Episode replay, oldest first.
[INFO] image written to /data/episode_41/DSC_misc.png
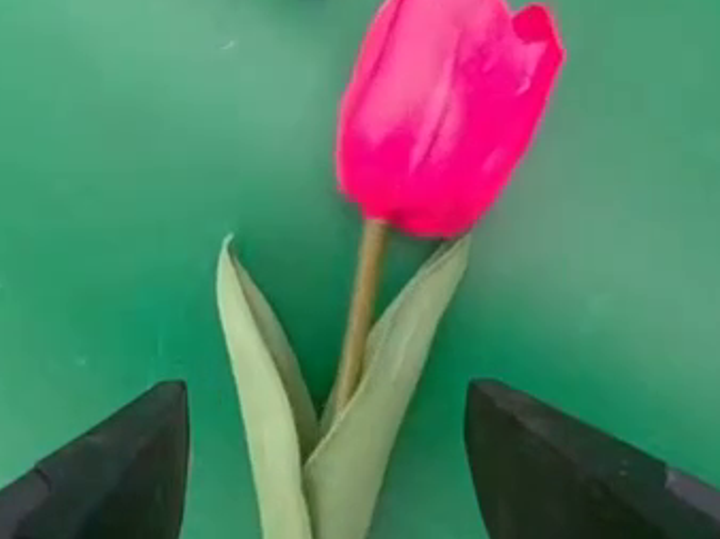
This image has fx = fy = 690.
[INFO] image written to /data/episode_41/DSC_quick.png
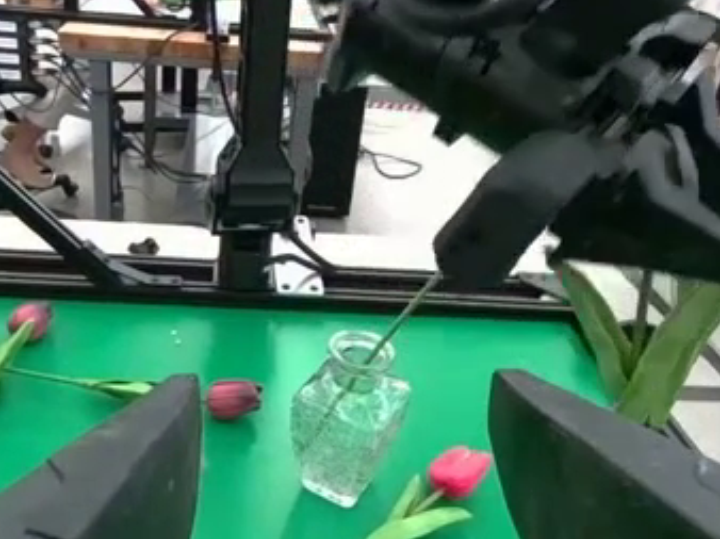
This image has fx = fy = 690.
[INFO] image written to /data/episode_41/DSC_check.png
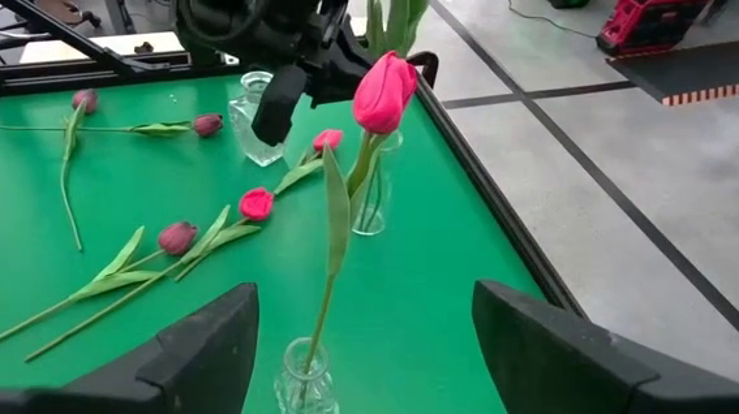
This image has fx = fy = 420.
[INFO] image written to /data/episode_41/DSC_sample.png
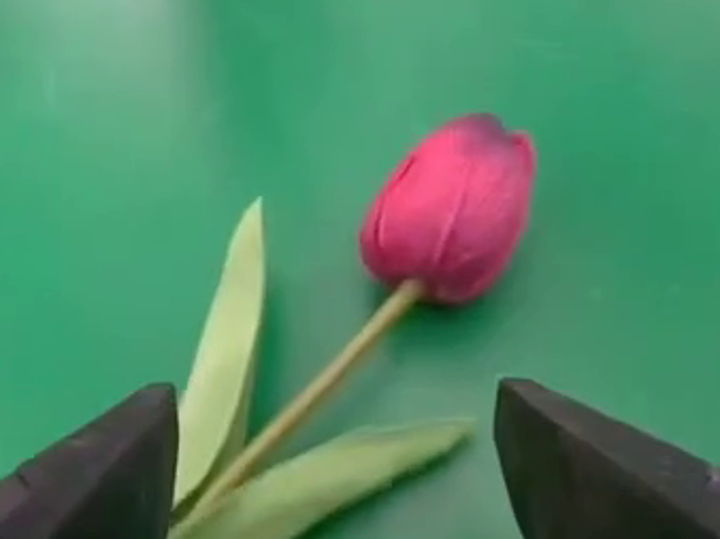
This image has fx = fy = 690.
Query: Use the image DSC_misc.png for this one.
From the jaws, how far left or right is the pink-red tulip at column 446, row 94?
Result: For the fingers to line up with the pink-red tulip at column 446, row 94, the hand should shift 18 millimeters to the right.
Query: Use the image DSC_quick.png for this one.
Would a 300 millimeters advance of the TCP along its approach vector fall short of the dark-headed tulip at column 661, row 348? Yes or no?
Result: No.
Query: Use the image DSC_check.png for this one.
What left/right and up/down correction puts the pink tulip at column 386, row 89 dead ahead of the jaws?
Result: Depth aside, aligning with the pink tulip at column 386, row 89 needs a move of 27 millimeters to the right and 47 millimeters up.
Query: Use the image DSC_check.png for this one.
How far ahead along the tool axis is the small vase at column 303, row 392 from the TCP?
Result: For the fingertips to be even with the small vase at column 303, row 392, the arm must advance 211 millimeters.
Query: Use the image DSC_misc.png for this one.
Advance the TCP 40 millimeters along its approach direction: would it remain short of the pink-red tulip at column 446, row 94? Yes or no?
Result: No.
